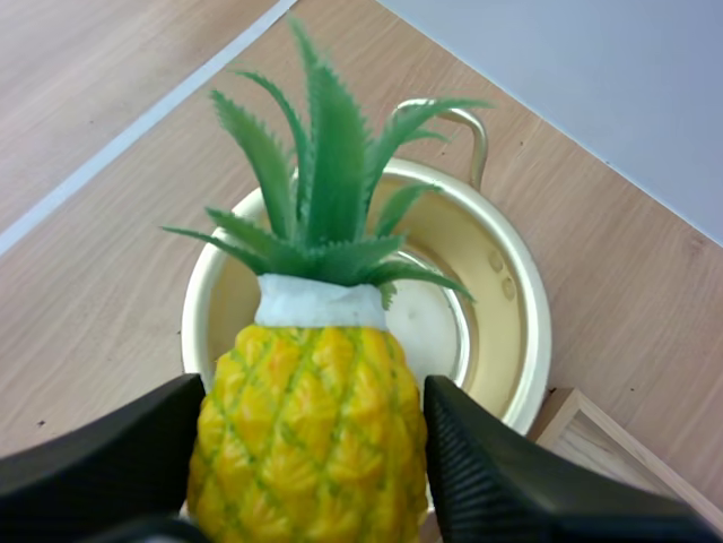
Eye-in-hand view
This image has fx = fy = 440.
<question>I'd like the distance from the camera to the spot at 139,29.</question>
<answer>12.7 inches</answer>
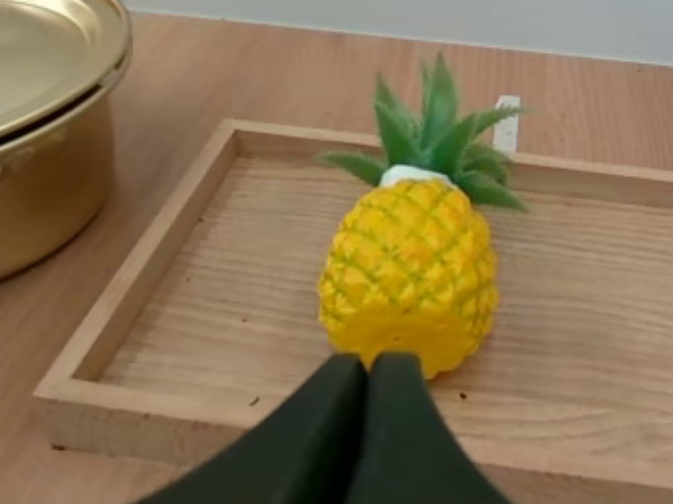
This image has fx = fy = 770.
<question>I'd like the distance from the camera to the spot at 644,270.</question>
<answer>11.7 inches</answer>
